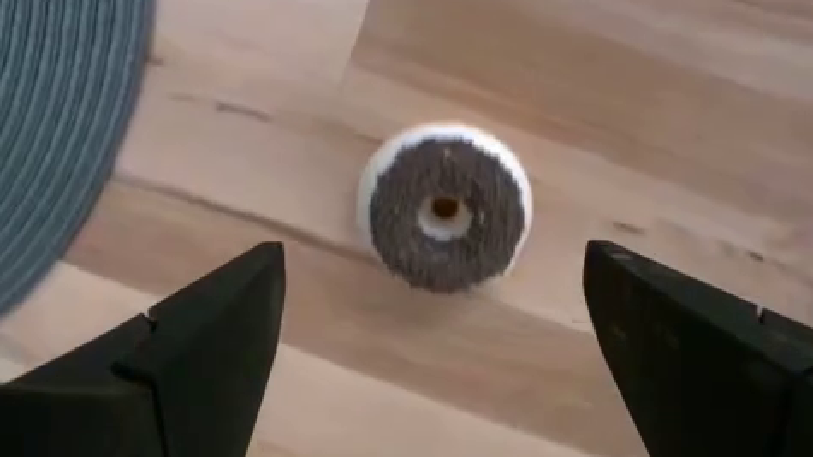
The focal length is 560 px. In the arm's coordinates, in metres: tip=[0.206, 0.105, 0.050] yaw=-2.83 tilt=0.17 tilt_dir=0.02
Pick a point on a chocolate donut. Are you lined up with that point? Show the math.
Chocolate donut: at (444, 206)
Going straight down, the gripper lands at: (457, 182)
Gap right in the image ≈ -0.004 m
Gap up in the image ≈ -0.009 m
Image right, in the arm's axes = (cos(yaw), sin(yaw)) = (cos(-2.83), sin(-2.83)) = (-0.952, -0.307)
Image up, in the arm's axes = (-sin(yaw), cos(yaw)) = (0.307, -0.952)
Move = gap right · image right + gap up · image up = -0.004 · (-0.952, -0.307) + (-0.009) · (0.307, -0.952) = (0.001, 0.010) m
Goal = tip + move = (0.206, 0.105) + (0.001, 0.010) = (0.207, 0.115) m
Length of the move = √(0.001² + 0.010²) = 0.010 m
Lined up (within 0.02 m)? 0.010 < 0.02, so yes
